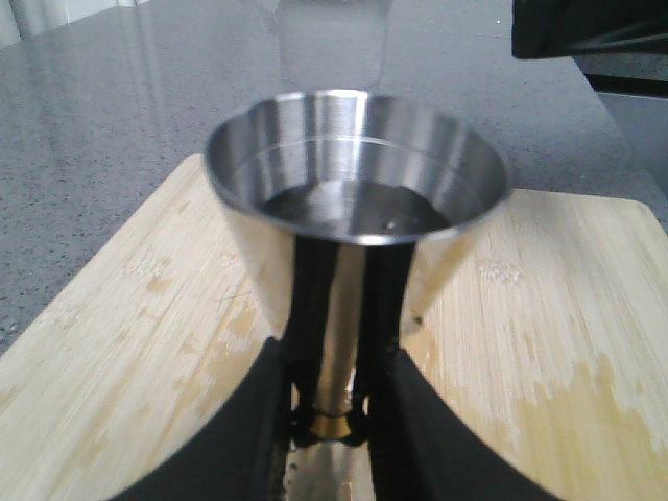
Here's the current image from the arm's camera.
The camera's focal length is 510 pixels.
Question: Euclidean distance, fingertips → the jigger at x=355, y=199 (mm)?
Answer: 41 mm

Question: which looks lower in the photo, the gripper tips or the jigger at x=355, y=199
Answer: the gripper tips

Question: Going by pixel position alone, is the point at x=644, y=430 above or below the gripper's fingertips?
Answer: below

